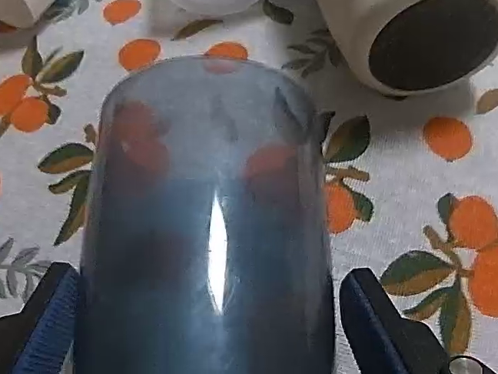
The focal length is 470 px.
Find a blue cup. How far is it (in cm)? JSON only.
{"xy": [204, 278], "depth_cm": 8.8}
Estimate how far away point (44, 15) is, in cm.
25.0
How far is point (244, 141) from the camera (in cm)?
10.5
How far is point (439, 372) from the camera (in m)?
0.072
